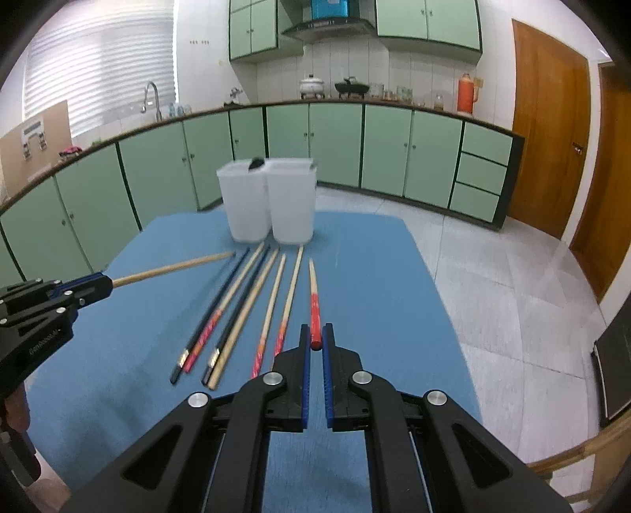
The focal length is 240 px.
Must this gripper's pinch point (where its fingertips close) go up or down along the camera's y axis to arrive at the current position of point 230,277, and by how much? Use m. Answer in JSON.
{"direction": "up", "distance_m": 0.025}

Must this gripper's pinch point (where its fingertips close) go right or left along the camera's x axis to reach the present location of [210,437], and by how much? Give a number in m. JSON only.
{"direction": "left", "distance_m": 0.031}

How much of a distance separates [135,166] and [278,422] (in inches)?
63.13

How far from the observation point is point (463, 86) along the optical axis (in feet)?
3.483

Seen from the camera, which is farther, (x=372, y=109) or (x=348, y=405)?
(x=372, y=109)

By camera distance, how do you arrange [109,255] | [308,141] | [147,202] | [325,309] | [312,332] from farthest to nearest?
[308,141], [147,202], [109,255], [325,309], [312,332]

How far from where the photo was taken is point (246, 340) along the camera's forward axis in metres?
0.242

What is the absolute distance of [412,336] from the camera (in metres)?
0.242

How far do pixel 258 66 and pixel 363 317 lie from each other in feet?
10.089

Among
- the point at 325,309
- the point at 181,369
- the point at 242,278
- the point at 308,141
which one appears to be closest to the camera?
the point at 181,369

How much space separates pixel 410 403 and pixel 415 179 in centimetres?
183.3

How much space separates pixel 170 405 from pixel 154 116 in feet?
7.018

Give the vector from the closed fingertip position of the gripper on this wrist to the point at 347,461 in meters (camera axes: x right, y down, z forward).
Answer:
(0.024, 0.115, 0.016)

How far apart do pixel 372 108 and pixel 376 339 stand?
174.6 cm

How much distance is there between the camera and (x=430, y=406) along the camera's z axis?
5.6 cm

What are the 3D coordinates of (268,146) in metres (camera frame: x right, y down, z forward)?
(-0.449, -1.155, 2.056)

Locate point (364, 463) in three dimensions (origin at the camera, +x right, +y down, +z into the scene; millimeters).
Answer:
(38, 153, 142)

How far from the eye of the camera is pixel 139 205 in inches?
46.48

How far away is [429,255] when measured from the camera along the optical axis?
4.013 ft

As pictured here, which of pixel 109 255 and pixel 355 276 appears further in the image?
pixel 109 255

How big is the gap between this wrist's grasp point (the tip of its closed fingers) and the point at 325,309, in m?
0.148

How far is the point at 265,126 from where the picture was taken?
1930 mm

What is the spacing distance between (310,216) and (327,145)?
1.699 meters

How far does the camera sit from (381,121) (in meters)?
1.462

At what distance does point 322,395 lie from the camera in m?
0.194

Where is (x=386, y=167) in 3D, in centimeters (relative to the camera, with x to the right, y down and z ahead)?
(53.2, -76.7, 166.3)
